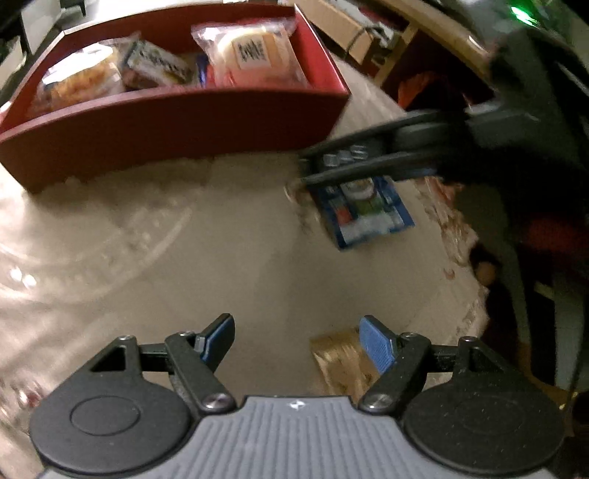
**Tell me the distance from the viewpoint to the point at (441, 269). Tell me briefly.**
Its depth is about 216 millimetres.

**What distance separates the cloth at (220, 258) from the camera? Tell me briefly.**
173 millimetres.

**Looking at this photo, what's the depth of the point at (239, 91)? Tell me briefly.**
It's roughly 140 millimetres from the lens.

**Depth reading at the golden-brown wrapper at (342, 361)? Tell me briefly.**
Approximately 170 millimetres.

